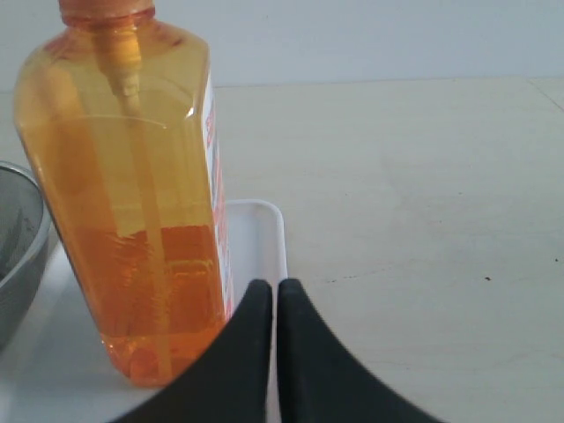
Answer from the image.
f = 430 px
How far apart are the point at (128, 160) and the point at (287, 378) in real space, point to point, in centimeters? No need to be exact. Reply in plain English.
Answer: The distance of the point at (128, 160) from the point at (287, 378) is about 13 centimeters.
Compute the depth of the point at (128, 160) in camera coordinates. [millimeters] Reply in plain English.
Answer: The distance from the camera to the point at (128, 160) is 181 millimeters.
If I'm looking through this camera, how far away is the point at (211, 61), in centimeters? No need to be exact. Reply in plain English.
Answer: In this image, the depth of the point at (211, 61) is roughly 64 centimeters.
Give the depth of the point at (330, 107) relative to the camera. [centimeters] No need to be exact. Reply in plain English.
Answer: In camera coordinates, the point at (330, 107) has a depth of 60 centimeters.
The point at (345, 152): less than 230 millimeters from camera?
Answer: No.
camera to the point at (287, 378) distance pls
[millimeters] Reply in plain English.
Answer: Relative to the camera, the point at (287, 378) sits at a depth of 80 millimeters.
